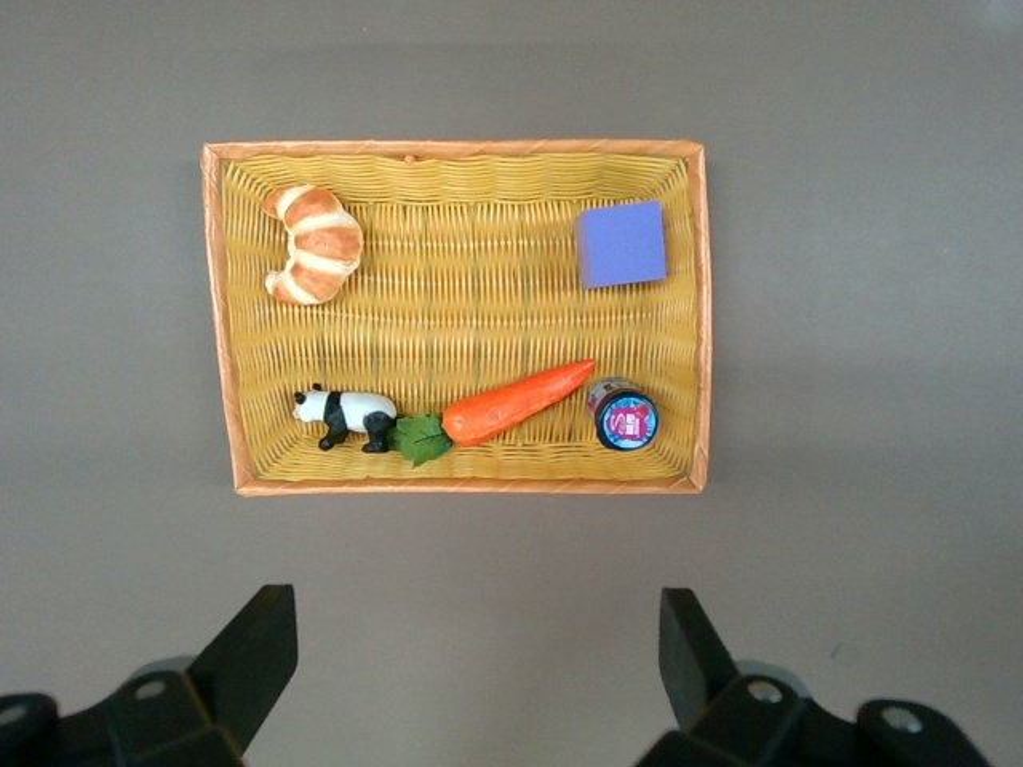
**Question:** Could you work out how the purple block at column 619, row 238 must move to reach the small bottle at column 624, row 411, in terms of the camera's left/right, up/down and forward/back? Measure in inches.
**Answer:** right by 0.1 / down by 5.3 / back by 0.2

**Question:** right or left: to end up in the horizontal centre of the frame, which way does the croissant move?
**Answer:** right

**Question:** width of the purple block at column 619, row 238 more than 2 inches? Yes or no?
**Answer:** yes

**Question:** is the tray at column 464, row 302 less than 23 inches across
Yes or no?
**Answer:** yes

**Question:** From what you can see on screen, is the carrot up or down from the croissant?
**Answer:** down

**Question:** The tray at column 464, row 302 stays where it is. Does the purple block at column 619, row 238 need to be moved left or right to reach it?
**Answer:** left

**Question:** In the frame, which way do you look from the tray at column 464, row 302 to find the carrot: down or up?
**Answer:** down

